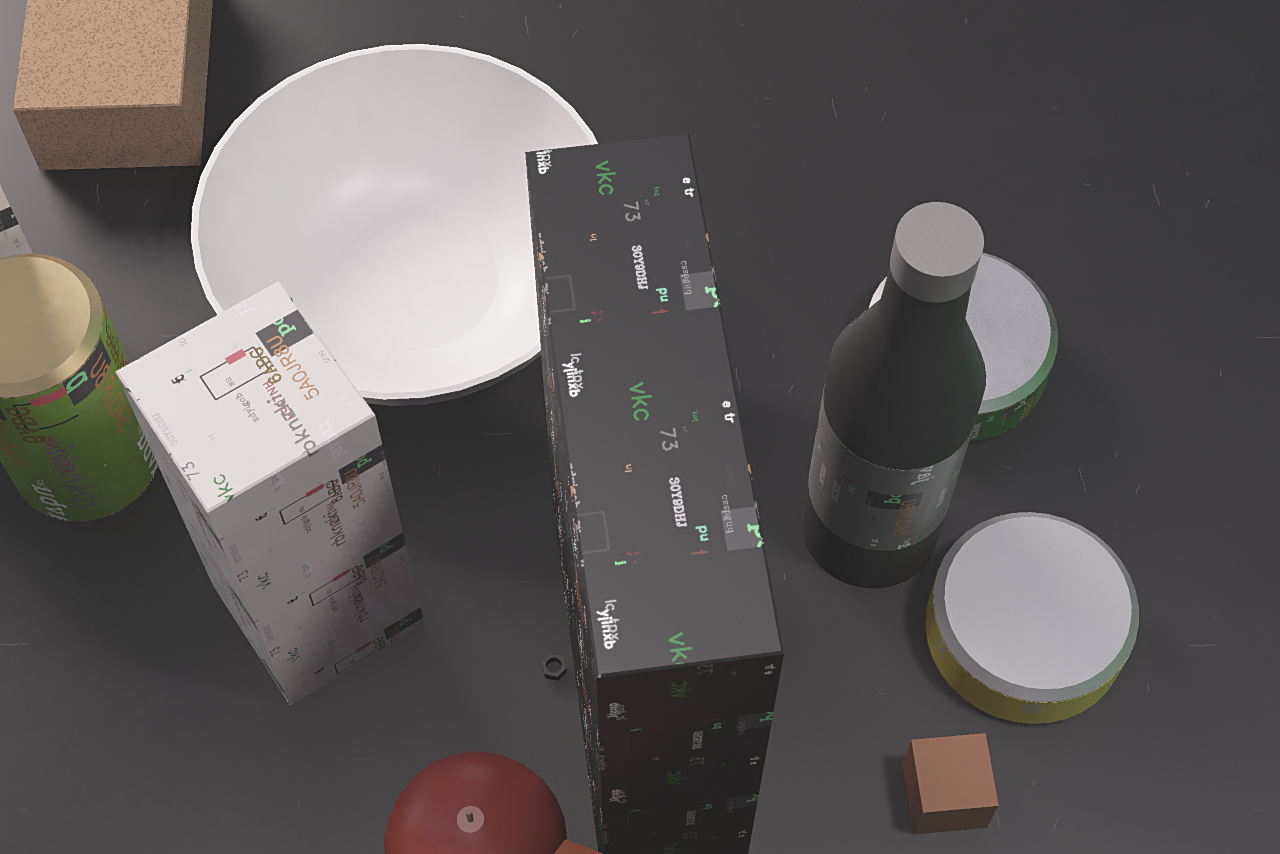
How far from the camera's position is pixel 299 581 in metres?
0.774

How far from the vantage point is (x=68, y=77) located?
0.951 metres

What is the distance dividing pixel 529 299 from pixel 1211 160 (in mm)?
338

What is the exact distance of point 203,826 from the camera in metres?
0.837

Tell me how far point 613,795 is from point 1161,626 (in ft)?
1.014

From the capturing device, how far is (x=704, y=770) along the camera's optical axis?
668 millimetres

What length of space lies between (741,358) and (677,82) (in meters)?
0.159

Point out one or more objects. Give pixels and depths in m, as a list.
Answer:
- bottle [898, 408]: 0.754 m

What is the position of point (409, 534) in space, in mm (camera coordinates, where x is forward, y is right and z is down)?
(898, -101, 47)

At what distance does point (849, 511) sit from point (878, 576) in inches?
2.27

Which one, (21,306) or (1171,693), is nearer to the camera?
(21,306)

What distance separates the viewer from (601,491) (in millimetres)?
607

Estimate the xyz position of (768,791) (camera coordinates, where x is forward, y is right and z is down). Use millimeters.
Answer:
(844, 53, 150)

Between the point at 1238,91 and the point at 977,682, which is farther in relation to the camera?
the point at 1238,91

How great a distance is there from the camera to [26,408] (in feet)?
2.636

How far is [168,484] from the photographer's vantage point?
789mm

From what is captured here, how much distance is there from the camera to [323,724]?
2.812ft

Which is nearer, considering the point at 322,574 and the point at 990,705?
the point at 322,574
